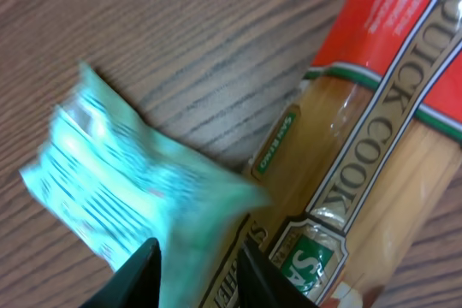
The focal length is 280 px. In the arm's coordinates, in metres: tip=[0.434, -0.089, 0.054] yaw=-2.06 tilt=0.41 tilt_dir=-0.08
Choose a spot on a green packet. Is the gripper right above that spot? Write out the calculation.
Green packet: at (133, 188)
Spot straight below the gripper: (208, 228)
Offset right in the picture ~ -0.045 m
Offset up in the picture ~ 0.012 m
Picture right, in the arm's axes = (cos(yaw), sin(yaw)) = (cos(-2.06), sin(-2.06)) = (-0.470, -0.883)
Picture up, in the arm's axes = (-sin(yaw), cos(yaw)) = (0.883, -0.470)
Move = offset right * picture right + offset up * picture up = -0.045 * (-0.470, -0.883) + 0.012 * (0.883, -0.470) = (0.032, 0.034) m
Target = tip + move = (0.434, -0.089) + (0.032, 0.034) = (0.466, -0.055) m
Distance to move = sqrt(0.032**2 + 0.034**2) = 0.047 m
Lined up (within 0.02 m)? 0.047 >= 0.02, so no
